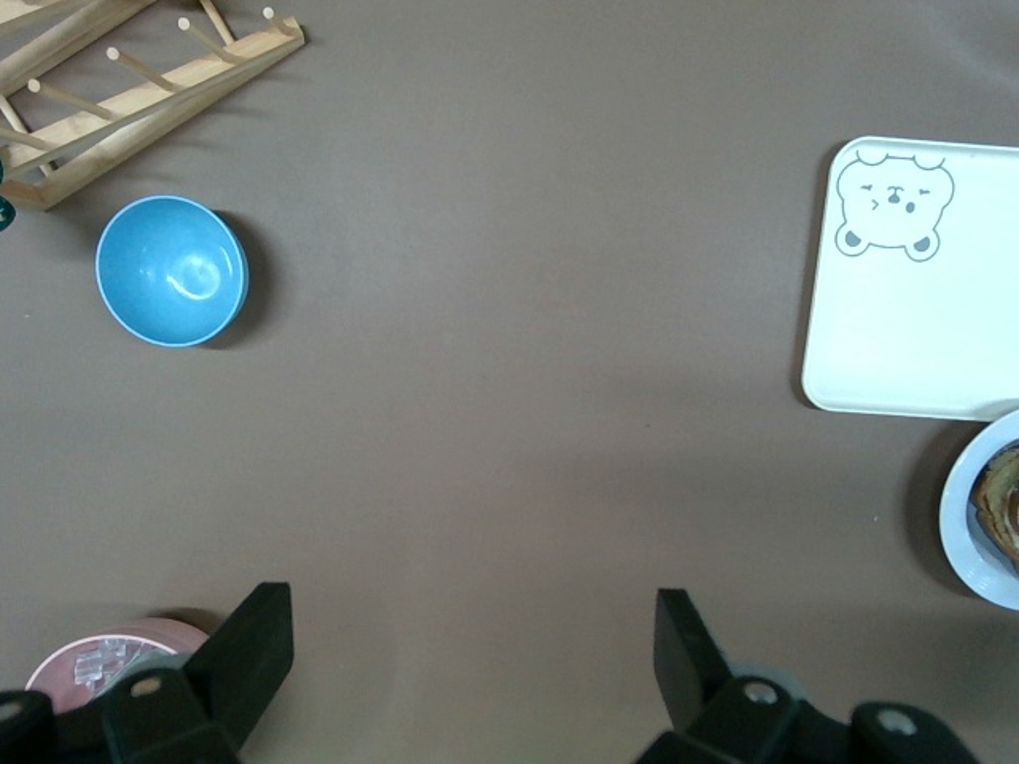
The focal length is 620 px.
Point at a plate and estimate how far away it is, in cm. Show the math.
Location: (911, 335)
Opposite edges: (909, 414), (927, 142)
Span in pixels = √((927 - 909)² + (414 - 142)²) = 273 px
Actual span ≈ 26.8 cm
Depth = focal length · actual span / span in pixels = 620 · 26.8 / 273 = 60.9 cm
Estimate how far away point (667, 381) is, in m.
0.62
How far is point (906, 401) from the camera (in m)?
0.63
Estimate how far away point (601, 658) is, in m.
0.66
